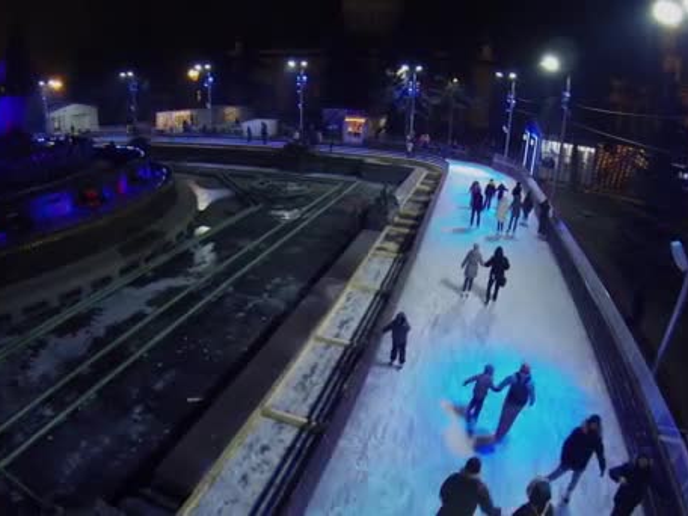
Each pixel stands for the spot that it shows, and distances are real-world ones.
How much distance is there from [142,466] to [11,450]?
8.54 ft

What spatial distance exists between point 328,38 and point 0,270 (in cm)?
5286

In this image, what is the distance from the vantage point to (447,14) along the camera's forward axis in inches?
2478

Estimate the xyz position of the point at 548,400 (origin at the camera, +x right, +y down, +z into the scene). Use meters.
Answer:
(4.00, 2.80, 10.78)

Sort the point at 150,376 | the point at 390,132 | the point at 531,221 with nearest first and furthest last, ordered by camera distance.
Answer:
the point at 150,376 < the point at 531,221 < the point at 390,132

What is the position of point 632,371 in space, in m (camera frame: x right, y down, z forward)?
(5.35, 2.11, 10.26)

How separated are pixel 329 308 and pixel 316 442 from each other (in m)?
5.12

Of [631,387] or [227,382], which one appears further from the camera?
[227,382]

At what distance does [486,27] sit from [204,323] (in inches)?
2225

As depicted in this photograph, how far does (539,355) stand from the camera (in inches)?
489

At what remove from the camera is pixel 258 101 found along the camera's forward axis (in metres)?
61.4

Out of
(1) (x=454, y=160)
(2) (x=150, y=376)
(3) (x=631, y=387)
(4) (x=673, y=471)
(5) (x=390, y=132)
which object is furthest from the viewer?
(5) (x=390, y=132)

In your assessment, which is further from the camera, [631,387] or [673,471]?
[631,387]

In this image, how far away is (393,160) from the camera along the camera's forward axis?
119 feet

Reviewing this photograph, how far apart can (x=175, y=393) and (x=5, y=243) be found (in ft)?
26.2

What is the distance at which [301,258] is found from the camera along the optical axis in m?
20.8

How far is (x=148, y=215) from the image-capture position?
21460 millimetres

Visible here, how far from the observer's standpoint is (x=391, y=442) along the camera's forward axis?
9.45 metres

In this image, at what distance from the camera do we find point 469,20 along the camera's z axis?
204ft

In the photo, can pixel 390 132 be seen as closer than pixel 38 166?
No

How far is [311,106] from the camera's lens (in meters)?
59.1

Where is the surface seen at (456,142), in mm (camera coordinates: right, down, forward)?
(9930, -10240, 48376)

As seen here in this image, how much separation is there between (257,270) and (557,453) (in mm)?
12424
